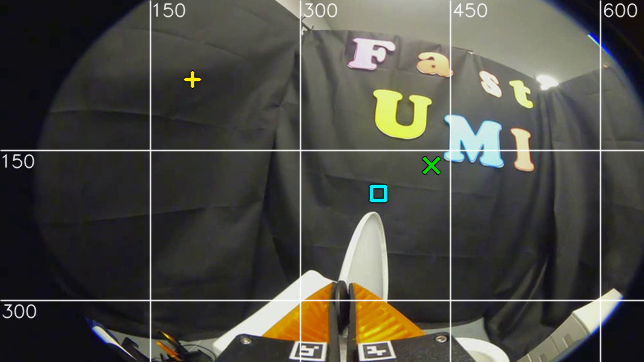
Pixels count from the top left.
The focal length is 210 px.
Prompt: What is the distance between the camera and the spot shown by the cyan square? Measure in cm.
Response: 101.3

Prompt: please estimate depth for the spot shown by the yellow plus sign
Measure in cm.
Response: 60.8

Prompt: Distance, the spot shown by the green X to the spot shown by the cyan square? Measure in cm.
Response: 31.8

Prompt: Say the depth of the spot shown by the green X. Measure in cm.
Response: 97.3

